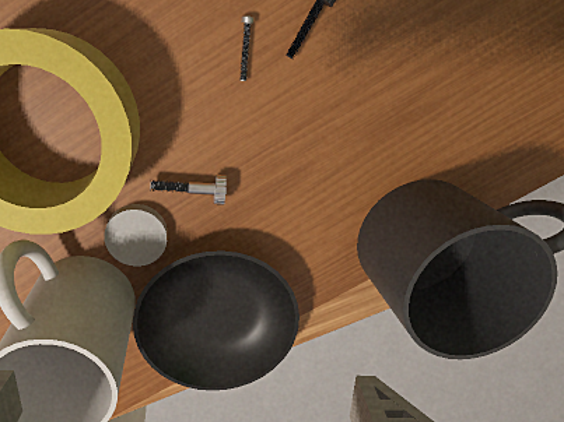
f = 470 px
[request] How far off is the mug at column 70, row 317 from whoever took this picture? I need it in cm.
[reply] ~24.9 centimetres
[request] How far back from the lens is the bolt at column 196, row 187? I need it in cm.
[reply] ~30.2 centimetres
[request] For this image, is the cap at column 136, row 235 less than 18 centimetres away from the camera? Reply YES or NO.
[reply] NO
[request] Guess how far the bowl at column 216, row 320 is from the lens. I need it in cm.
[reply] ~35.0 centimetres
